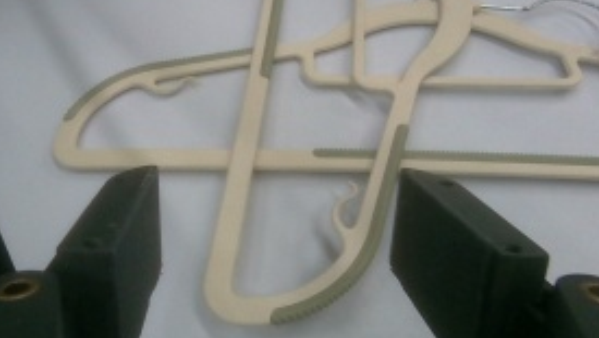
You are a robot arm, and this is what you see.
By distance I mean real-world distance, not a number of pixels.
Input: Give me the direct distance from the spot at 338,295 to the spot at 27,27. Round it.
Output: ~25 centimetres
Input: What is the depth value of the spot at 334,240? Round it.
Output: ~23 centimetres
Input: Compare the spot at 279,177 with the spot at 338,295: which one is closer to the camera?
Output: The spot at 338,295
